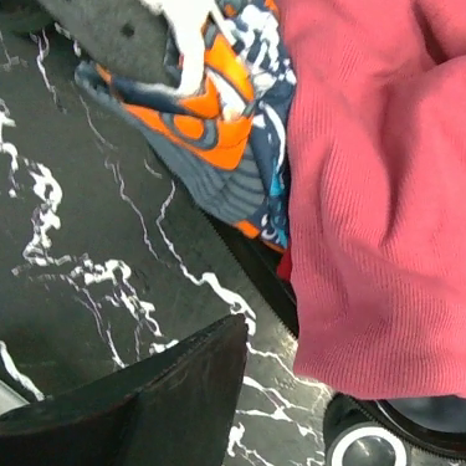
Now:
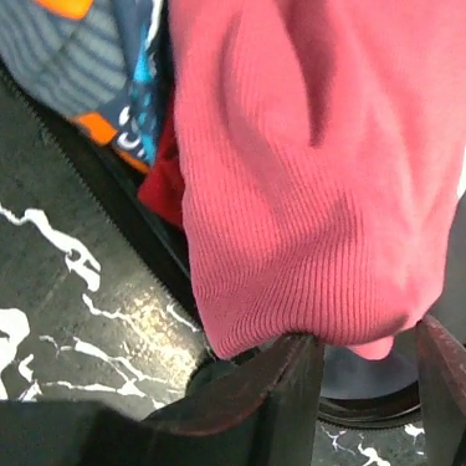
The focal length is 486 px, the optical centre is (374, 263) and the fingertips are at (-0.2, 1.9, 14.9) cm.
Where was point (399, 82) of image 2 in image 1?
out of view
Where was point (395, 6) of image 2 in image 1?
out of view
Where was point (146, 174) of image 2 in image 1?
[282, 254]
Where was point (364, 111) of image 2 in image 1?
[441, 195]
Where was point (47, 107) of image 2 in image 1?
[215, 217]
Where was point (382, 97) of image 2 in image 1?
[459, 178]
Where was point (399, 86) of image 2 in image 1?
out of view
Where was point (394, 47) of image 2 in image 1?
out of view
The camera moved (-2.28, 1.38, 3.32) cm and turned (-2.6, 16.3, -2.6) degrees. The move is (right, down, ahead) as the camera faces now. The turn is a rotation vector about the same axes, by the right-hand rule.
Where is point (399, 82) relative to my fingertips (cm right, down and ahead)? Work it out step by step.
Match in image 1: out of view, so can't triangulate
Depth by eye ≈ 17.6 cm
Right of the camera = (x - centre x) × depth / focal length = (399 - 374) × 17.6 / 486 = 0.9 cm
Down from the camera = (y - centre y) × depth / focal length = (82 - 263) × 17.6 / 486 = -6.6 cm
From the fingertips = (right, down, depth) - fingertips = (0.9, -6.6, 17.6) - (-0.2, 1.9, 14.9) = (1.1, -8.5, 2.7) cm
Between the fingers? no
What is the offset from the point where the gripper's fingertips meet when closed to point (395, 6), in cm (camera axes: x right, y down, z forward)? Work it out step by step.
Match in image 1: out of view, so can't triangulate
Depth by eye ≈ 17.2 cm
Right of the camera = (x - centre x) × depth / focal length = (395 - 374) × 17.2 / 486 = 0.7 cm
Down from the camera = (y - centre y) × depth / focal length = (6 - 263) × 17.2 / 486 = -9.1 cm
From the fingertips = (right, down, depth) - fingertips = (0.7, -9.1, 17.2) - (-0.2, 1.9, 14.9) = (0.9, -11.0, 2.3) cm
Between the fingers? no
